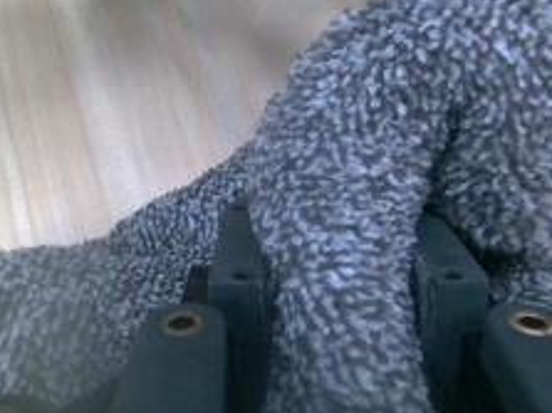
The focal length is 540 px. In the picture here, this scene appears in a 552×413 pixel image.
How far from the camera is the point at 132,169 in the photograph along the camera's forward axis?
0.480 feet

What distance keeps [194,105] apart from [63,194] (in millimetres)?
44

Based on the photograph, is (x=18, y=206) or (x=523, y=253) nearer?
(x=523, y=253)

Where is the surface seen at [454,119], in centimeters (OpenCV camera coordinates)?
(2.4, -1.2, 7.2)

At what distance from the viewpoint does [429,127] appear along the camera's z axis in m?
0.070

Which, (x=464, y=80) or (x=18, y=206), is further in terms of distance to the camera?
(x=18, y=206)

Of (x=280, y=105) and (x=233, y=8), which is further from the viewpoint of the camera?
(x=233, y=8)

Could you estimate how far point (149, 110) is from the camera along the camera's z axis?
15.5 cm

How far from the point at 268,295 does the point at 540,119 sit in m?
0.041

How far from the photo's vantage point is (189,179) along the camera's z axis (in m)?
0.141

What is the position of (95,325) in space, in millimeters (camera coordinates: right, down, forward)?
(-30, 20, 90)

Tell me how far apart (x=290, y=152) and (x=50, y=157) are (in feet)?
0.348

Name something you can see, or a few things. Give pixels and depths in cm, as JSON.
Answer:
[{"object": "soft grey terry cloth", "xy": [397, 157], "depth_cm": 6.9}]

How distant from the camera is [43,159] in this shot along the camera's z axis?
6.06 inches

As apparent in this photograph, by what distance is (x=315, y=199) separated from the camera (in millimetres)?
68

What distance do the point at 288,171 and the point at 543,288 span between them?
1.63 inches

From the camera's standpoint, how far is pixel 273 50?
15.6 centimetres

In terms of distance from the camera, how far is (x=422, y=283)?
0.067 m
